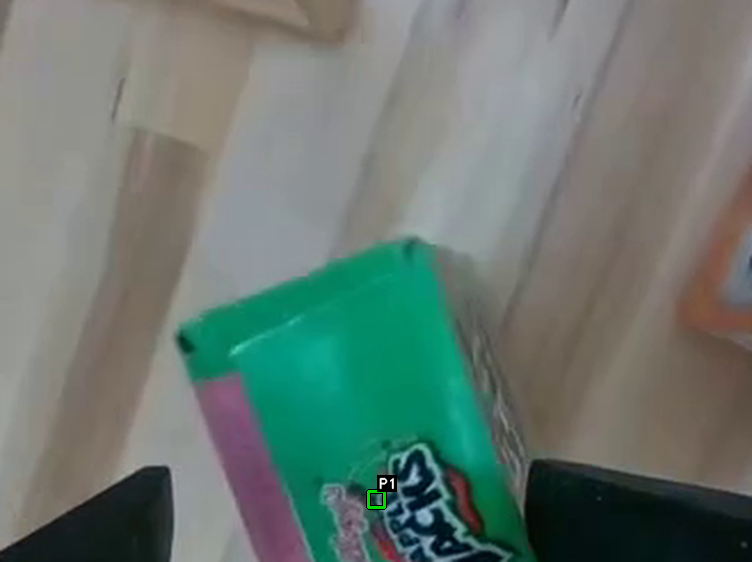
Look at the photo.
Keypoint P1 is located 6 mm from the end effector's fingertips.
